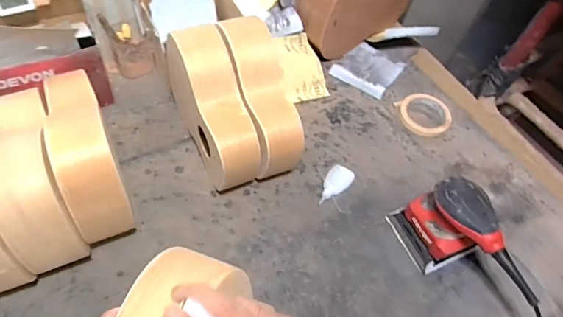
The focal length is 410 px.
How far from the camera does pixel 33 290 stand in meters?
0.592

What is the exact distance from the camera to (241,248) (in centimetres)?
66.9

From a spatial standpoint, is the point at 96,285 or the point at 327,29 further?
the point at 327,29

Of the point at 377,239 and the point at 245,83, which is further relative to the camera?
the point at 377,239

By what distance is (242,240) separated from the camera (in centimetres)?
67.5

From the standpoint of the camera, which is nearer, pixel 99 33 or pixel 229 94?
pixel 229 94

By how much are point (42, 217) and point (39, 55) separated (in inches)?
11.70

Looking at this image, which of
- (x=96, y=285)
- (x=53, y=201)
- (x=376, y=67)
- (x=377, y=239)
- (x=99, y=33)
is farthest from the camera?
(x=376, y=67)

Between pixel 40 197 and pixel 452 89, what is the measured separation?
2.672 ft

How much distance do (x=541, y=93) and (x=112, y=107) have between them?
1202mm

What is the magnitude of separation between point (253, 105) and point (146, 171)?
0.766 feet

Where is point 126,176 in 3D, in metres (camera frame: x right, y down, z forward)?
(-0.268, 0.030, 0.695)

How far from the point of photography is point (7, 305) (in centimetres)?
57.3

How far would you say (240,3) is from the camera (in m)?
0.800

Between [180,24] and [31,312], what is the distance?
565 millimetres

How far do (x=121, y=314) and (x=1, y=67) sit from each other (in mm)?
484

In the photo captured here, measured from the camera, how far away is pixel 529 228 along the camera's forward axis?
76.3 centimetres

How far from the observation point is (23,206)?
18.32 inches

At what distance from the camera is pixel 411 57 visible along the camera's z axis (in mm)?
948

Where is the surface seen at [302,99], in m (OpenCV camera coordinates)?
(0.043, -0.124, 0.843)

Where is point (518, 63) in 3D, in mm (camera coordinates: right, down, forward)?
(561, -228, 1002)

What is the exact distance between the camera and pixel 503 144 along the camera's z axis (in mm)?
868

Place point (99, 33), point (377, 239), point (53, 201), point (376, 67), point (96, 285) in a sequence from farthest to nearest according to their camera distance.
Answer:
point (376, 67) → point (99, 33) → point (377, 239) → point (96, 285) → point (53, 201)
